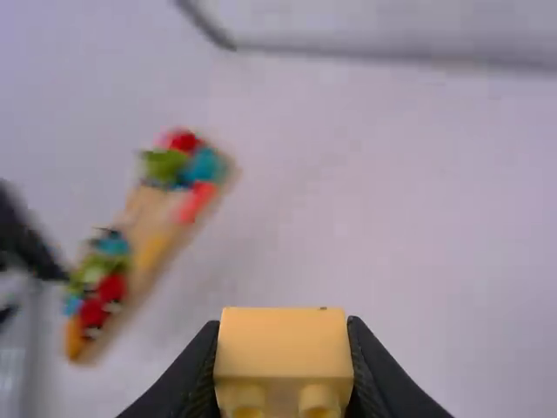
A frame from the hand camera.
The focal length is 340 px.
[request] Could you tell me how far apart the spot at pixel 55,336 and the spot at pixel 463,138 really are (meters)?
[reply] Best guess: 0.722 m.
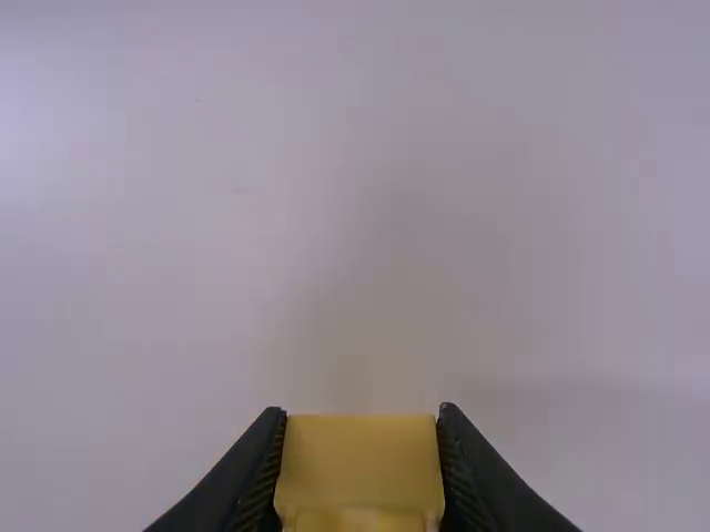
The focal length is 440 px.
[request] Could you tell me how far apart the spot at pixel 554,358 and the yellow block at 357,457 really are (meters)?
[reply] Best guess: 0.080 m.
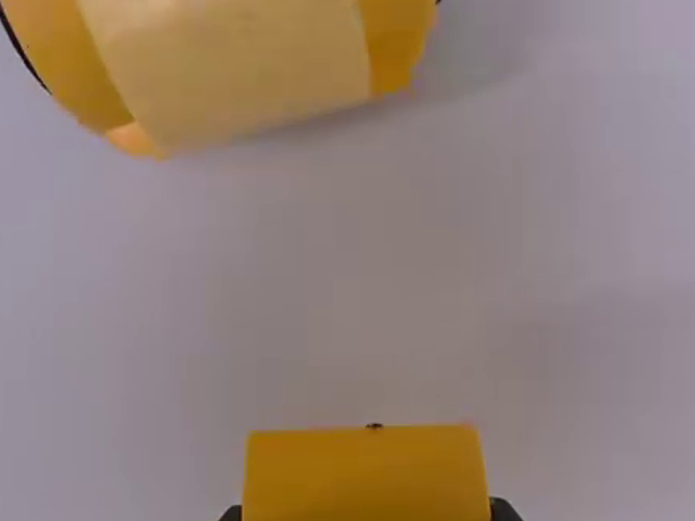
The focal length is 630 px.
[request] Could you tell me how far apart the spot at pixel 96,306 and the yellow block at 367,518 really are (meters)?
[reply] Best guess: 0.074 m.
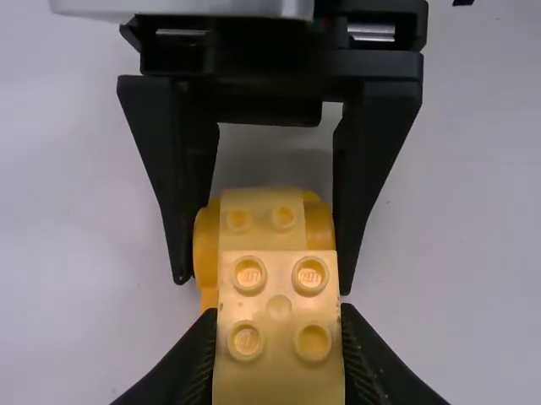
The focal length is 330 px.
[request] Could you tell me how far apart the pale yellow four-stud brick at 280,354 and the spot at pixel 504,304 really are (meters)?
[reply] Best guess: 0.117 m.
